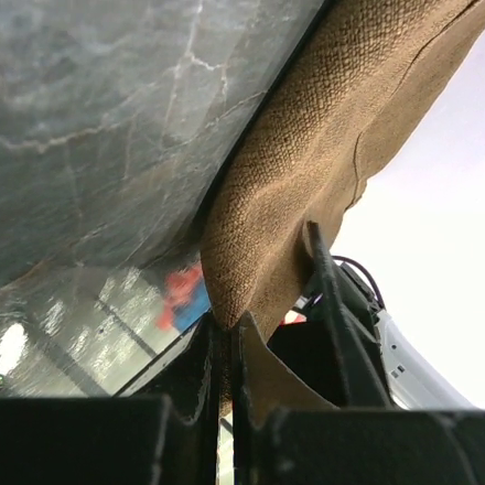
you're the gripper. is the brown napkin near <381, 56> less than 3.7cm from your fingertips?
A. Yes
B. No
B
